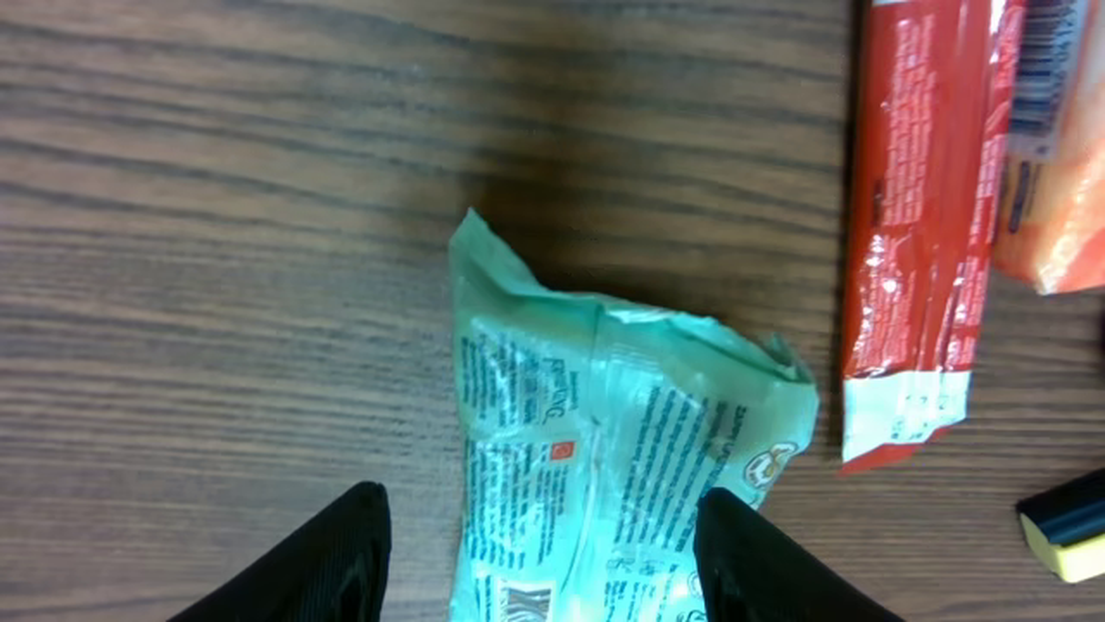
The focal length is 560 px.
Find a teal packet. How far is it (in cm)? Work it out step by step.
Position in the image: (631, 408)
Opposite edges: (460, 416), (814, 416)
Apparent span = 814 - 460 = 354 px
Actual span ≈ 7.0 cm
Depth = focal length * actual span / apparent span = 560 * 7.0 / 354 = 11.1 cm
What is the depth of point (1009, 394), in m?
0.151
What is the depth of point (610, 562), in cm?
13.1
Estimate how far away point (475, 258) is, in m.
0.105
